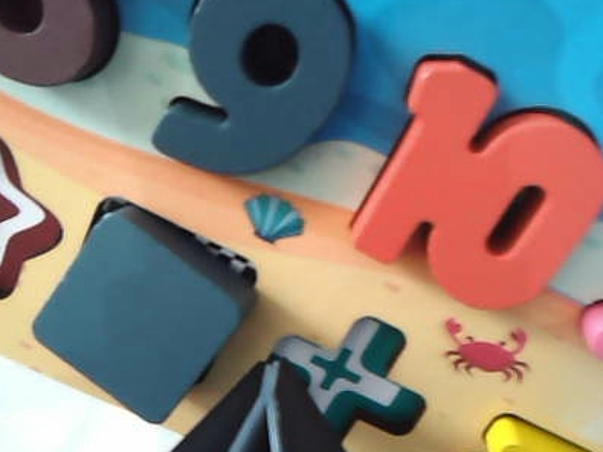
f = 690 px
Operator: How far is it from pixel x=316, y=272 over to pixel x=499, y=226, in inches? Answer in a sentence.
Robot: The distance from pixel x=316, y=272 to pixel x=499, y=226 is 1.5 in.
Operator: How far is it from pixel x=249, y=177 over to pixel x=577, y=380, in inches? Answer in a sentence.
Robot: The distance from pixel x=249, y=177 to pixel x=577, y=380 is 3.3 in.
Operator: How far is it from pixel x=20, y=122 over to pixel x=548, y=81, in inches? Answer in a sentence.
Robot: The distance from pixel x=20, y=122 to pixel x=548, y=81 is 4.0 in.
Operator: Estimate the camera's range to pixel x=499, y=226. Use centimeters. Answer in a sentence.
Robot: Pixel x=499, y=226 is at a depth of 13.8 cm.
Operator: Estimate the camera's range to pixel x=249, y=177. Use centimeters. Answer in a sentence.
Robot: From where the picture was taken, pixel x=249, y=177 is about 13.8 cm away.
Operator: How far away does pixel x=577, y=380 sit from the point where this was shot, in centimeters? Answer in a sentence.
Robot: The distance between the lens and pixel x=577, y=380 is 14.9 cm.
